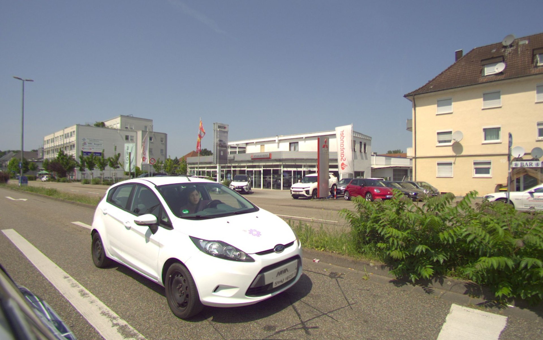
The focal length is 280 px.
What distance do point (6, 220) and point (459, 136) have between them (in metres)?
29.9

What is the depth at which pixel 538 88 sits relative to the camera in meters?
21.6

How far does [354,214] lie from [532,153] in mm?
19084

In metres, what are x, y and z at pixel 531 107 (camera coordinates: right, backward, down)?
(20.40, -21.75, -4.57)

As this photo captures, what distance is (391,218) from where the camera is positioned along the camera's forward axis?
11.3 meters

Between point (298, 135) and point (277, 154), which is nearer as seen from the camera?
point (277, 154)

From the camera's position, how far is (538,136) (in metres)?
21.5

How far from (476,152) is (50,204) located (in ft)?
101

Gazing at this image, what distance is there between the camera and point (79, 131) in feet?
239

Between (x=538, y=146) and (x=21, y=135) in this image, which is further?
(x=21, y=135)

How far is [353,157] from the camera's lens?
23.5 metres

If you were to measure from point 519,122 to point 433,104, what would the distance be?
21.2 feet

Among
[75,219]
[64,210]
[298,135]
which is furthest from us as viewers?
[298,135]

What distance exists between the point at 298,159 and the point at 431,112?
13709mm

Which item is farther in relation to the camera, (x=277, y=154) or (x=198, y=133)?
(x=277, y=154)

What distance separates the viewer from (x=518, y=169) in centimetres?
2137

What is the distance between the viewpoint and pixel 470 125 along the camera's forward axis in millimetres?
24365

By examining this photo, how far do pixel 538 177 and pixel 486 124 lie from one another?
212 inches

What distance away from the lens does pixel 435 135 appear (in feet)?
85.9

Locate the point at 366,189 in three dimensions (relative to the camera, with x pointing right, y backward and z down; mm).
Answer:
(6237, -17826, 1225)

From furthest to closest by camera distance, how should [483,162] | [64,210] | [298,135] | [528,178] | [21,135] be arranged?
[298,135]
[21,135]
[483,162]
[528,178]
[64,210]

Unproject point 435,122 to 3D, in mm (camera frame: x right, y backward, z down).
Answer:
(15605, -26199, -4227)

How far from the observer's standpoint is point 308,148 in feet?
117
